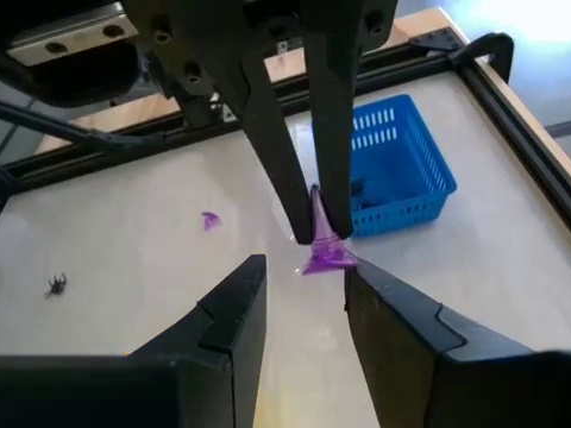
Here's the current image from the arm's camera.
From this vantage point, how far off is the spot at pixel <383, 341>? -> The spot at pixel <383, 341> sits about 82 millimeters away.
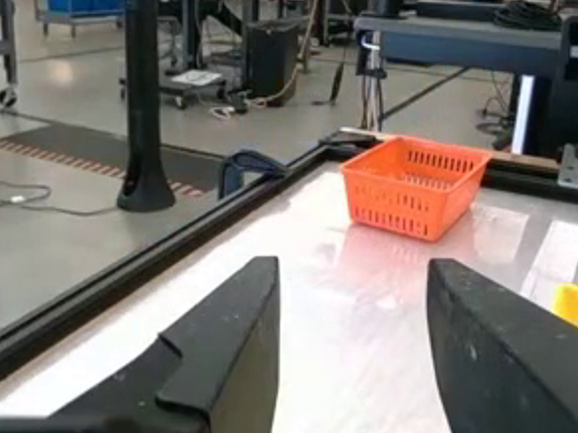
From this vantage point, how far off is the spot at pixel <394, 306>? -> The spot at pixel <394, 306> sits about 486 millimeters away.
